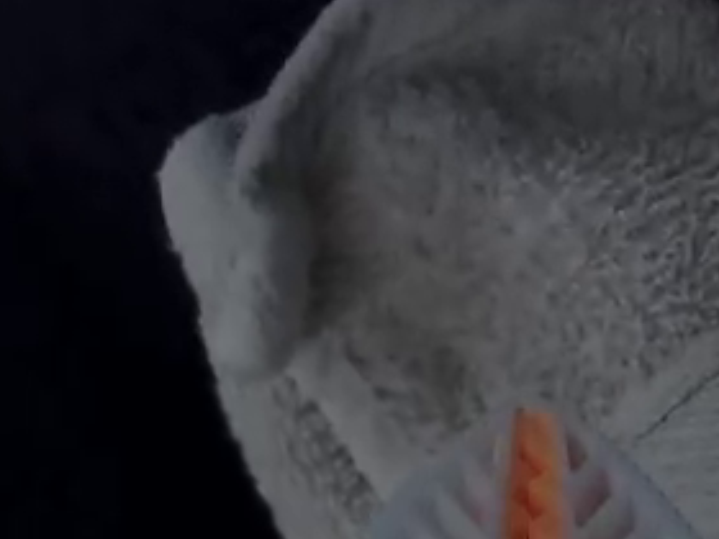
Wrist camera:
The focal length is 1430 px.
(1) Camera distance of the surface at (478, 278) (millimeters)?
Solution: 164 millimeters
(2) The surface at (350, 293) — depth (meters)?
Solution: 0.175 meters
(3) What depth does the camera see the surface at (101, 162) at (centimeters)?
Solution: 27.7 centimeters
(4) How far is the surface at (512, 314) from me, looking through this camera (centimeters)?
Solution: 16.2 centimeters
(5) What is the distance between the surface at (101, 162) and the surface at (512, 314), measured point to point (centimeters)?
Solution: 13.7 centimeters
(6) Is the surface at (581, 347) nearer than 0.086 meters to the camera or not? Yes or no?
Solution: no
